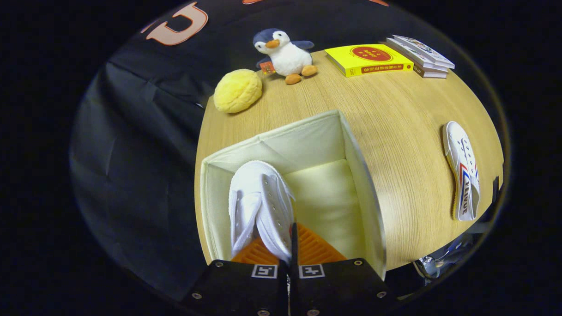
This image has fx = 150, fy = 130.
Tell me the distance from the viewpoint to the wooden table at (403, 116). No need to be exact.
Approx. 0.25 meters
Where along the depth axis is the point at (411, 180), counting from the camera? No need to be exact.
Approx. 0.21 meters
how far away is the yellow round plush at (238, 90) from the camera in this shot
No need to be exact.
Approx. 0.36 meters
